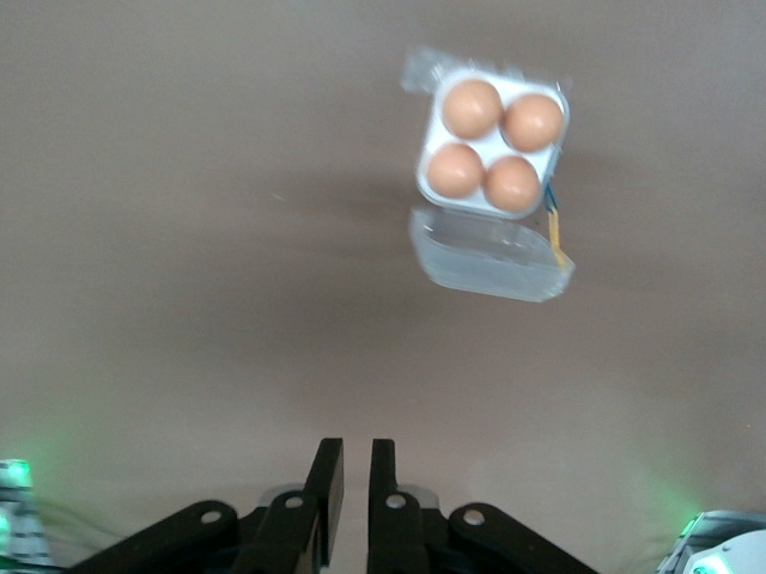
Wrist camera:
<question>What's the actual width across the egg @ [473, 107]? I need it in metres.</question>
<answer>roughly 0.041 m</answer>
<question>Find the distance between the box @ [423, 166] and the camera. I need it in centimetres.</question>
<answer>roughly 37.0 cm</answer>
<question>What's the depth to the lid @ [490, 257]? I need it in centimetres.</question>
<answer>roughly 42.1 cm</answer>
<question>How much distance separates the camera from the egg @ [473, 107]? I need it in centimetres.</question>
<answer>roughly 32.0 cm</answer>
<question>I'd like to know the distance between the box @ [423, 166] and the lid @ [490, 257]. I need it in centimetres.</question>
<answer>roughly 10.7 cm</answer>
